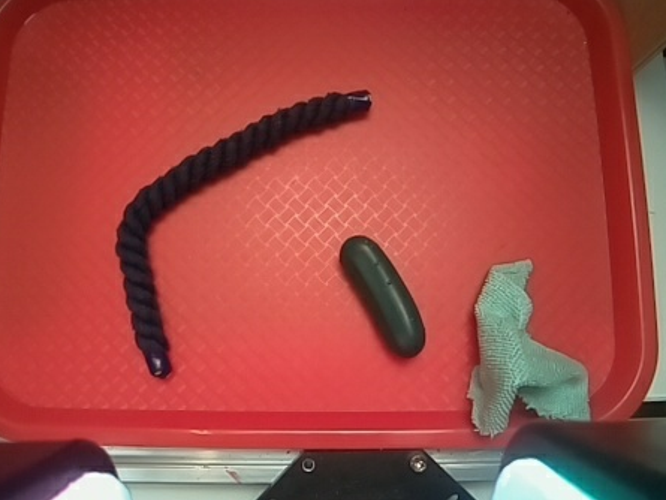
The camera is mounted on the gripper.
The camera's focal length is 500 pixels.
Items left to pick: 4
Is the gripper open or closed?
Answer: The gripper is open, with its fingers wide apart.
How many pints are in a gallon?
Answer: 8 pints
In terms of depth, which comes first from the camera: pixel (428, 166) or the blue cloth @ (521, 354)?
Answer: The blue cloth @ (521, 354)
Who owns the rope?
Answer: I can't tell from the photo who owns it.
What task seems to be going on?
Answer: Picking up objects from a surface
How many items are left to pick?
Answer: 4 items
